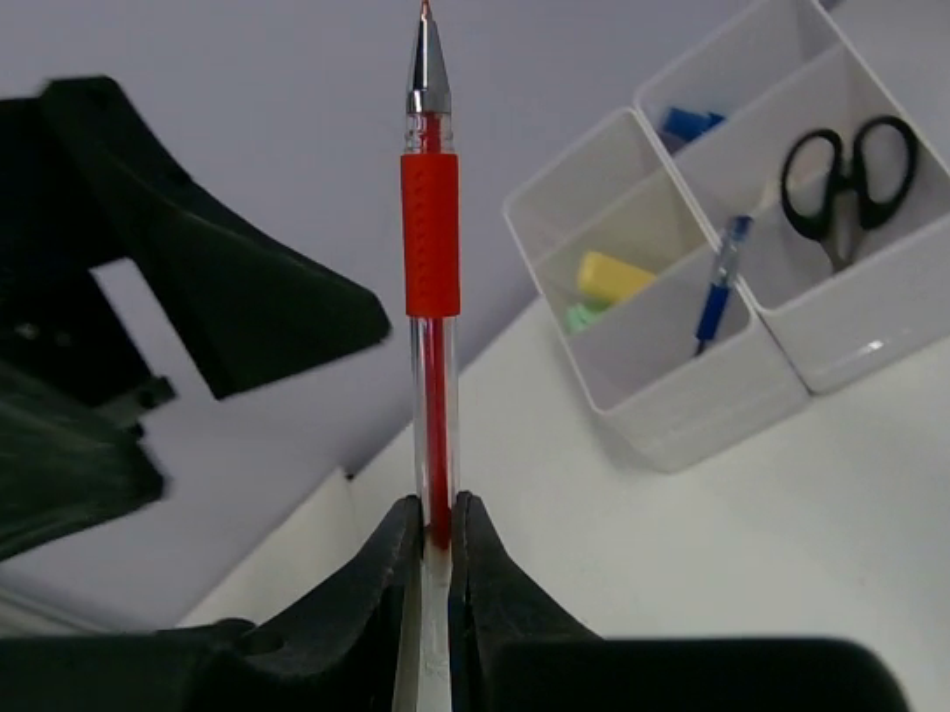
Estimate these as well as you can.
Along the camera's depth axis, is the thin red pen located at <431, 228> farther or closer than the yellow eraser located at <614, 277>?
Closer
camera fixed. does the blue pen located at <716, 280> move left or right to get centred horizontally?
Left
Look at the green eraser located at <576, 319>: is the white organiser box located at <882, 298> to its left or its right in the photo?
Right
